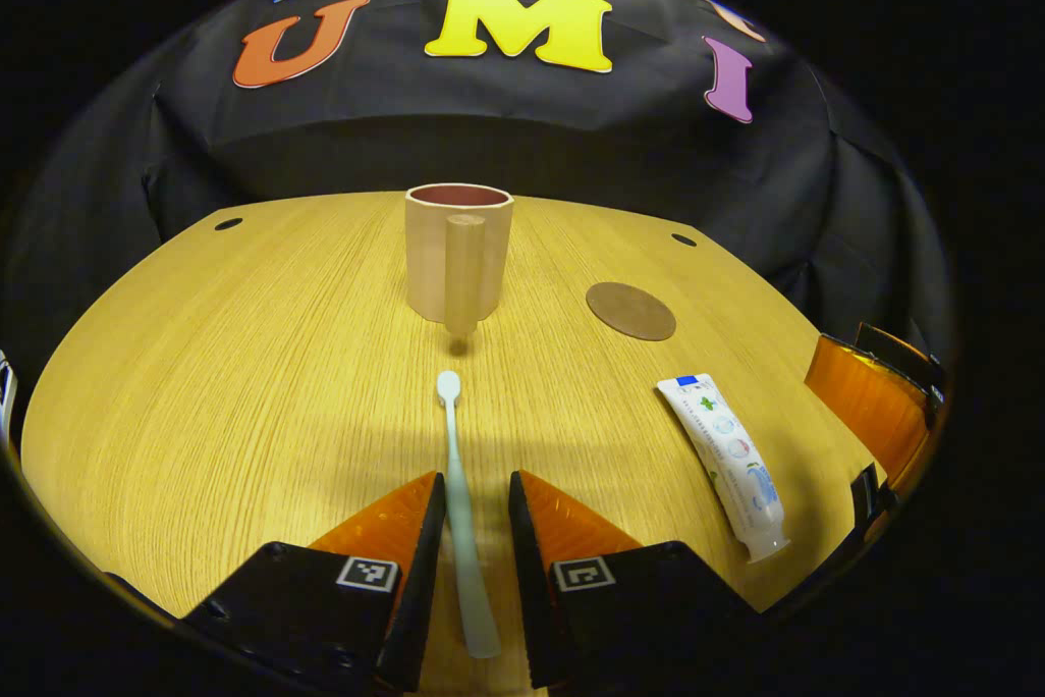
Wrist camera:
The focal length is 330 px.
Query: Any idea how wide the beige cup at pixel (455, 214) is (centimeters)? Digits only.
Result: 6.7
Query: Which is at a greater distance from the camera, the toothbrush at pixel (464, 542) or the round coaster at pixel (627, 308)?
Result: round coaster
Query: Estimate depth: the beige cup at pixel (455, 214). Answer in centimeters. Digits only.
Result: 17.4
